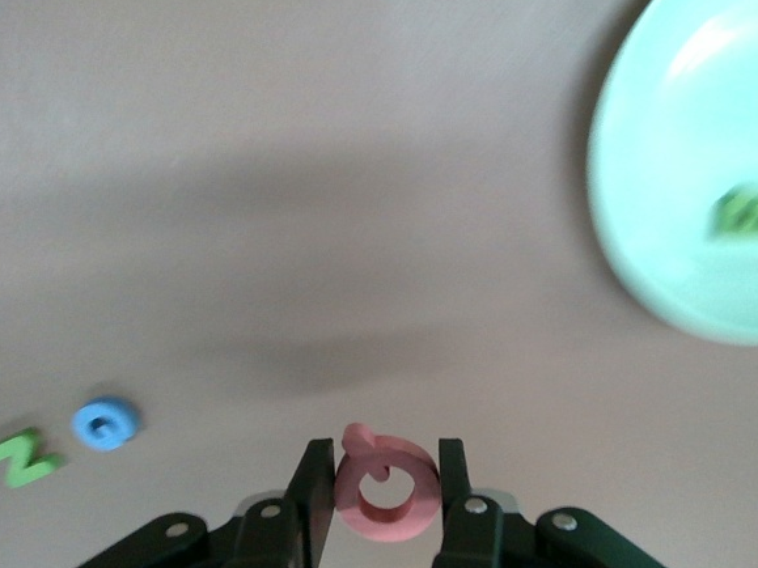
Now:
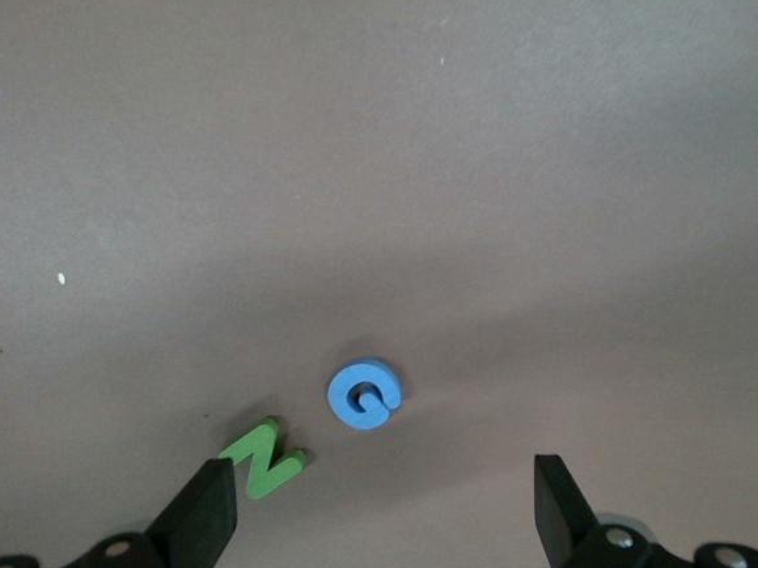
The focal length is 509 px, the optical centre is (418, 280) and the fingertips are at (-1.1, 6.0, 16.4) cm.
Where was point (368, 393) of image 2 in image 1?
[105, 425]
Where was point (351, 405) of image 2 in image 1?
[91, 432]
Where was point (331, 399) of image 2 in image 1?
[75, 426]
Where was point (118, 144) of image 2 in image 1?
out of view
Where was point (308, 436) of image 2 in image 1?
[63, 445]
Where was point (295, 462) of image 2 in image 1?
[48, 465]
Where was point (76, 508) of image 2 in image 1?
out of view
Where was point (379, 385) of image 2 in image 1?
[113, 421]
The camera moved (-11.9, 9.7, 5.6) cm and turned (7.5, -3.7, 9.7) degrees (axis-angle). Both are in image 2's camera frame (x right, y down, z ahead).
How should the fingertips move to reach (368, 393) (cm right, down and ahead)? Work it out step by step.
In image 1: (105, 425)
Lens distortion: small
Corrected for the turn = (105, 425) rotated by (-7.5, 3.7, -9.7) degrees = (168, 543)
Parallax in x = 168 - 368 = -200 px
Pixels from centre = 168 - 418 = -250 px
Depth = (focal length × move right - pixels from centre × move ahead) / parallax = (509 × (-11.9) - (-250) × 5.6) / (-200) = (-6057.1 - (-1400)) / (-200) = -4657.1 / (-200) = 23.3 cm
Right of the camera = (x - centre x) × depth / focal length = (368 - 418) × 23.3 / 509 = -2.3 cm
Down from the camera = (y - centre y) × depth / focal length = (393 - 280) × 23.3 / 509 = 5.2 cm
Offset = (right, down, depth) - fingertips = (-2.3, 5.2, 23.3) - (-1.1, 6.0, 16.4) = (-1.2, -0.8, 6.9) cm
If I closed now, would that point be between the fingertips? no
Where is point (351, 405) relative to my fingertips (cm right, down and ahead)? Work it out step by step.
In image 1: (91, 432)
Lens distortion: small
Corrected for the turn = (91, 432) rotated by (-7.5, 3.7, -9.7) degrees = (155, 553)
Parallax in x = 155 - 351 = -196 px
Pixels from centre = 155 - 418 = -263 px
Depth = (focal length × move right - pixels from centre × move ahead) / parallax = (509 × (-11.9) - (-263) × 5.6) / (-196) = (-6057.1 - (-1472.8)) / (-196) = -4584.3 / (-196) = 23.4 cm
Right of the camera = (x - centre x) × depth / focal length = (351 - 418) × 23.4 / 509 = -3.1 cm
Down from the camera = (y - centre y) × depth / focal length = (405 - 280) × 23.4 / 509 = 5.7 cm
Offset = (right, down, depth) - fingertips = (-3.1, 5.7, 23.4) - (-1.1, 6.0, 16.4) = (-2.0, -0.3, 7.0) cm
If I closed now, would that point be between the fingertips? no
